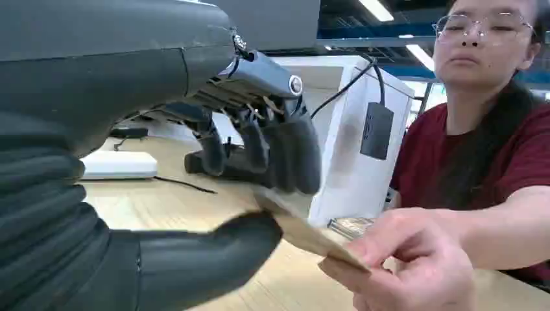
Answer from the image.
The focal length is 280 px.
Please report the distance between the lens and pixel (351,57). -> 36.3 cm
